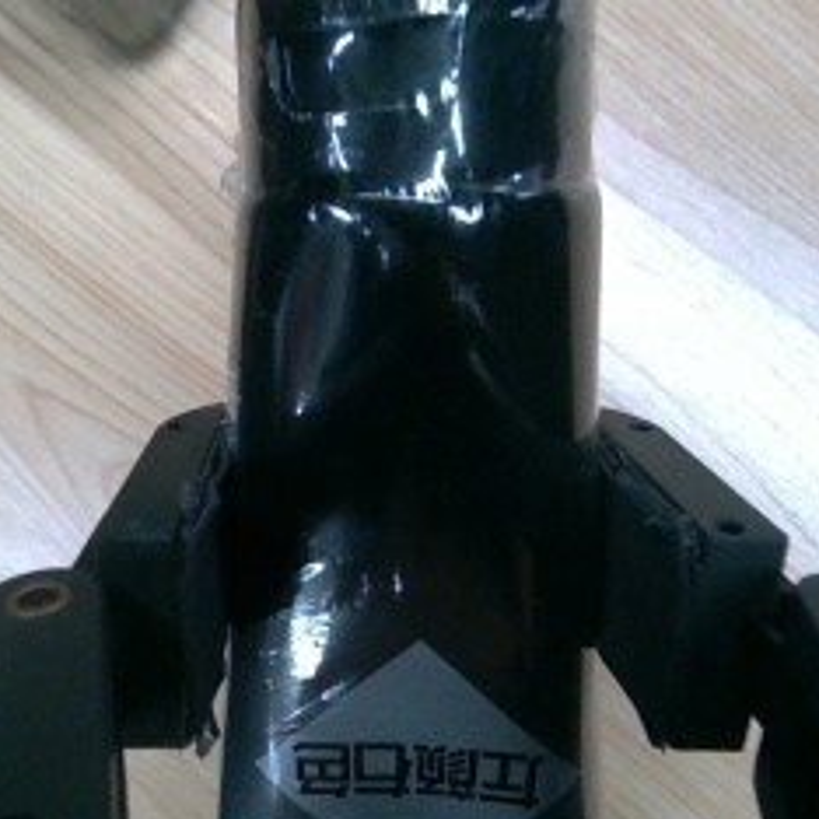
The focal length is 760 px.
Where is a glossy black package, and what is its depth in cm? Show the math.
Location: (414, 365)
Edge pixels: (232, 416), (592, 424)
Apparent size = sqrt((592 - 232)^2 + (424 - 416)^2) = 360 px
Physical size: about 3.9 cm
Depth = focal length * physical size / apparent size = 760 * 3.9 / 360 = 8.2 cm
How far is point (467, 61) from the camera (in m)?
0.072
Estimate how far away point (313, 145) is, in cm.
7.6
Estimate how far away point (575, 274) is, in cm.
7.8
